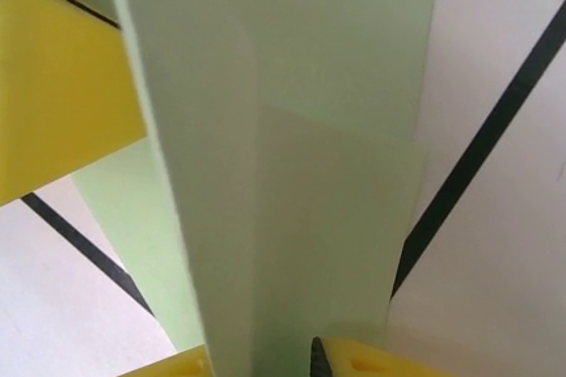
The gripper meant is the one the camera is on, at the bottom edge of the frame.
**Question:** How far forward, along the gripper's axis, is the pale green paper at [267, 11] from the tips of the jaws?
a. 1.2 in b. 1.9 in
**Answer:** b

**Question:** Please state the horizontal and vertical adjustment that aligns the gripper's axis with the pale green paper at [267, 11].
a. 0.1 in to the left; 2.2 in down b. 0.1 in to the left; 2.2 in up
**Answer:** b

